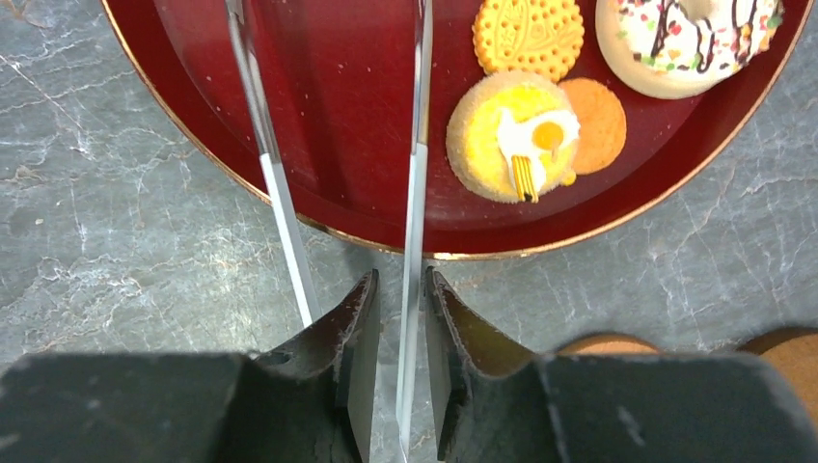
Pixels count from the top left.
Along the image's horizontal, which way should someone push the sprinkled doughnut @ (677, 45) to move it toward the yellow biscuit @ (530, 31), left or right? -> left
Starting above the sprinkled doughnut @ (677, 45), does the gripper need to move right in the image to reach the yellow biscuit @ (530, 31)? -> no
